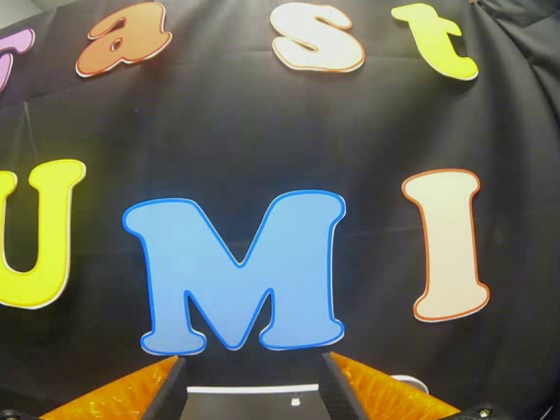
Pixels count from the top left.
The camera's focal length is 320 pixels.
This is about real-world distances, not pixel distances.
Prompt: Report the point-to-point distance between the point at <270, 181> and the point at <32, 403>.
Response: Approximately 0.705 metres.

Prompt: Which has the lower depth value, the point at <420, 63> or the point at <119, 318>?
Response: The point at <119, 318> is closer to the camera.

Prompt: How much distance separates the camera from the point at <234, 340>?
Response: 0.452 metres or so.

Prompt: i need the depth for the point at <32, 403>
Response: I'd estimate 0.367 metres.

